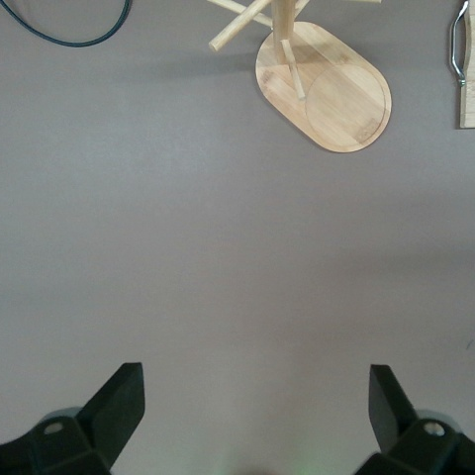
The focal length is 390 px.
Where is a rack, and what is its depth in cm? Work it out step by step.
Position in the image: (325, 87)
Edges: (266, 98), (327, 32)
Apparent size = sqrt((327 - 266)^2 + (98 - 32)^2) = 90 px
Real size: about 12.9 cm
Depth = focal length * real size / apparent size = 390 * 12.9 / 90 = 55.9 cm
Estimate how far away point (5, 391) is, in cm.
67.3
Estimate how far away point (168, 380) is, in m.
0.667
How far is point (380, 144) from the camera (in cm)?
59.2
